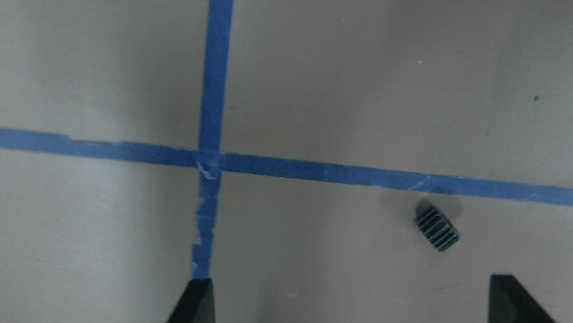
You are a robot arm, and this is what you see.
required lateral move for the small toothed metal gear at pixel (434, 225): right
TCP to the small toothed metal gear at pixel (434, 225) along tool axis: 7cm
